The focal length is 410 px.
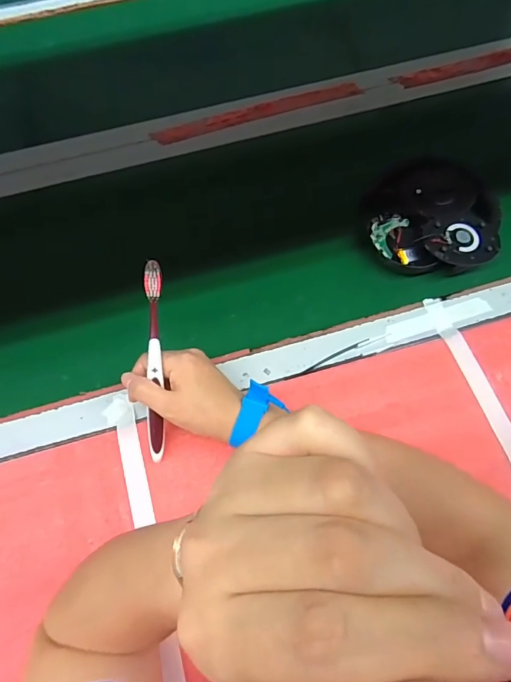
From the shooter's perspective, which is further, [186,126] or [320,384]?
[186,126]

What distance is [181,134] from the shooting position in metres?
0.574

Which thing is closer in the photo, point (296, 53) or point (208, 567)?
point (208, 567)

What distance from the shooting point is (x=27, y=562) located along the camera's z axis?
1.203 feet

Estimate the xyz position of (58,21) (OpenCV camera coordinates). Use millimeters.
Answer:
(-339, -551, 714)

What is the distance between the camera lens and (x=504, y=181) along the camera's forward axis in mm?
748

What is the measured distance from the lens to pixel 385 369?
0.431 meters

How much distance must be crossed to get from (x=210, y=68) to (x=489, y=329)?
0.707m

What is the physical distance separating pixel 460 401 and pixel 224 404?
236mm

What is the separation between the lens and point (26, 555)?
36.9cm

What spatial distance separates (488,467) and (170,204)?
74.8cm

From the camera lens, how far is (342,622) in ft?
0.279

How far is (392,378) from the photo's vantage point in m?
0.426

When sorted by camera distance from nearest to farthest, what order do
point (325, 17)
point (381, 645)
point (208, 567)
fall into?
point (381, 645) < point (208, 567) < point (325, 17)

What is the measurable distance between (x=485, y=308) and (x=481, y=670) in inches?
17.62

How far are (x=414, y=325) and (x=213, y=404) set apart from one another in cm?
24.2

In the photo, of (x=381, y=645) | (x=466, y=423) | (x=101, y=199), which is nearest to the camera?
(x=381, y=645)

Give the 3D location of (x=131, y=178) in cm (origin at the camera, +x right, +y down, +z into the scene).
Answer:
(-25.2, -32.8, 83.7)

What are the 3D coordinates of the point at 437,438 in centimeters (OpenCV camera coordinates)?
(17.6, 9.4, 39.8)

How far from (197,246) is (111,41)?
392 millimetres

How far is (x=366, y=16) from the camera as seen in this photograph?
679 mm

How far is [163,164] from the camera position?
844mm
